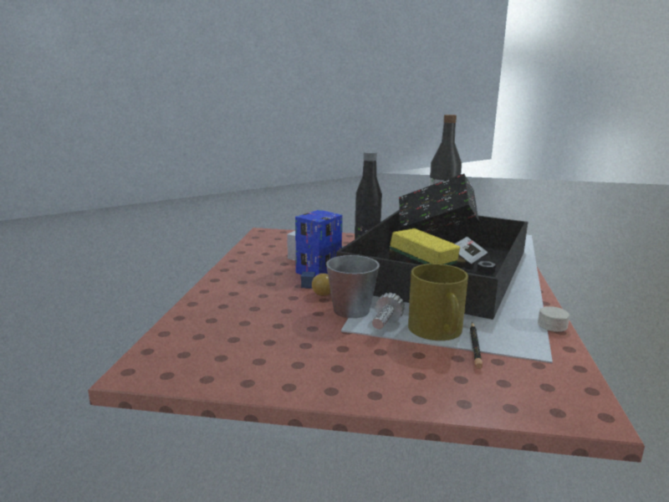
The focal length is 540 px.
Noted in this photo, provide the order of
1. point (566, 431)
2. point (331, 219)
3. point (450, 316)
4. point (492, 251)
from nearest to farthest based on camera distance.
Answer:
point (566, 431) → point (450, 316) → point (331, 219) → point (492, 251)

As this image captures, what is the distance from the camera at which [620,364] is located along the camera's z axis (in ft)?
6.714

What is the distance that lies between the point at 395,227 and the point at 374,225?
0.351 feet

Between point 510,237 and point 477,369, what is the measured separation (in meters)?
0.567

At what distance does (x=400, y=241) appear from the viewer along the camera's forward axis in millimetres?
1050

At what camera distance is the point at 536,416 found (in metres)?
0.675

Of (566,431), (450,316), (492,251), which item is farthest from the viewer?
(492,251)

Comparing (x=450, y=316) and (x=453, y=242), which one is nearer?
(x=450, y=316)

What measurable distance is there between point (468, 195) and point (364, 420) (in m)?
0.666

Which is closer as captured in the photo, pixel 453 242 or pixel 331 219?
pixel 331 219

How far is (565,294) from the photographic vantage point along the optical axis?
2668 mm

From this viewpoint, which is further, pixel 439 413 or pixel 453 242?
pixel 453 242

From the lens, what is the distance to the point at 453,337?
2.809ft

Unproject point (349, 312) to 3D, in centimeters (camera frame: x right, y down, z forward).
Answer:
(2.5, 10.5, 91.8)

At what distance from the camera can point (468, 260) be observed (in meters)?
1.064

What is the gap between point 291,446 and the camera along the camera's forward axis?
5.187ft

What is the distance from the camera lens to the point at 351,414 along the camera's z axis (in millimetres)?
674

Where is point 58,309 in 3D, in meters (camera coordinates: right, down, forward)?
(-1.241, 0.266, 2.427)

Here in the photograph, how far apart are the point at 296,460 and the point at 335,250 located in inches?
28.76

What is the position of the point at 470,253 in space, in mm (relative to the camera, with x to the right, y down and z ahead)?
(275, 6, 1089)

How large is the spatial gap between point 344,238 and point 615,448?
83.3 centimetres

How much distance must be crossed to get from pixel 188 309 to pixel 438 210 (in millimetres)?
581

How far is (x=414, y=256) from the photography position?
3.389 ft
